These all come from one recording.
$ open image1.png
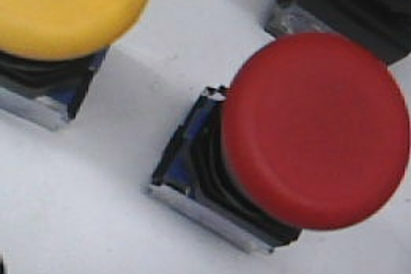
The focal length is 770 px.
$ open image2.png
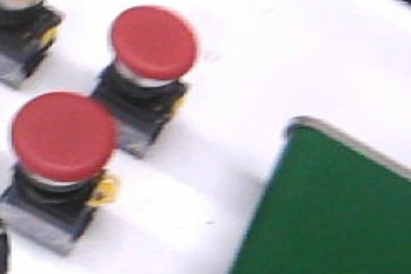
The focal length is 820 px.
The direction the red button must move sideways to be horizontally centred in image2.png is right.
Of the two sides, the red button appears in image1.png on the right.
